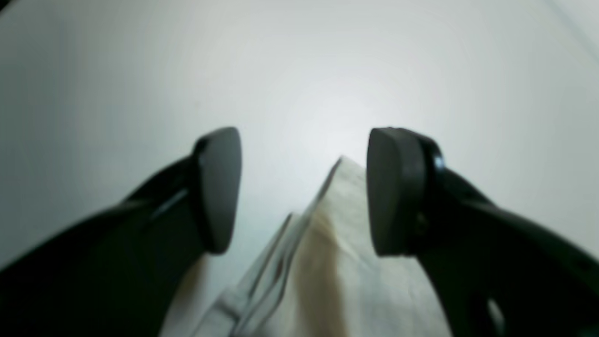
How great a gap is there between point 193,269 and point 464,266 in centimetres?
13.0

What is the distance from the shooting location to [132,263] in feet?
0.21

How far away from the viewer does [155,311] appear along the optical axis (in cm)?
7.2

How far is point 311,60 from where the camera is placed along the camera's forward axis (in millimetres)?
207

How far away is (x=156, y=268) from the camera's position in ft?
0.24

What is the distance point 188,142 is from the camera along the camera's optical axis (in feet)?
0.59

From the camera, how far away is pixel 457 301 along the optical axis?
0.07 meters

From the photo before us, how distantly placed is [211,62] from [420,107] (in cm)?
14.3

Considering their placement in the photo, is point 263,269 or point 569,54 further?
point 569,54

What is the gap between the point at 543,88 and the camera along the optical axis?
214 mm

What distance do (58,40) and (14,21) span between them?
3.6 centimetres

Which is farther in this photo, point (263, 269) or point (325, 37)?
point (325, 37)

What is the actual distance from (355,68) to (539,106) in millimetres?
135

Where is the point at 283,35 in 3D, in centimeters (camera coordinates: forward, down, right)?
(21.3, -9.4, -1.1)

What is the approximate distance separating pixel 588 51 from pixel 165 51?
1.062 feet

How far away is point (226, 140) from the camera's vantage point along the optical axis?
99 millimetres

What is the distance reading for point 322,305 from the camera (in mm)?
157

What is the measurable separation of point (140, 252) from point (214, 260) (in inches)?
3.86

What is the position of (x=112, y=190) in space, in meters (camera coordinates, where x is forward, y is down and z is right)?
(0.166, 0.012, -0.101)

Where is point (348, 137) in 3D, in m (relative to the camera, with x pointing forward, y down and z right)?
(0.188, -0.019, 0.031)

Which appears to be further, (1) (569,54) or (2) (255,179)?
(1) (569,54)
